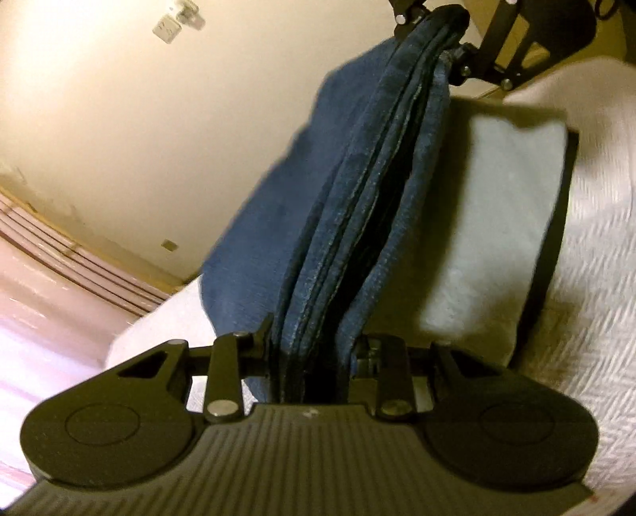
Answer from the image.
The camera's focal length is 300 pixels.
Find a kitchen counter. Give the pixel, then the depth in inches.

There isn't a kitchen counter in this view.

How far do you reckon the surface at (311, 82) is from the surface at (559, 363)?

47.3 in

Find a cream wall. Give the pixel, then the depth in inches.

(139, 119), 42.2 in

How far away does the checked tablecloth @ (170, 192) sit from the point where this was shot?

There isn't a checked tablecloth in this view.

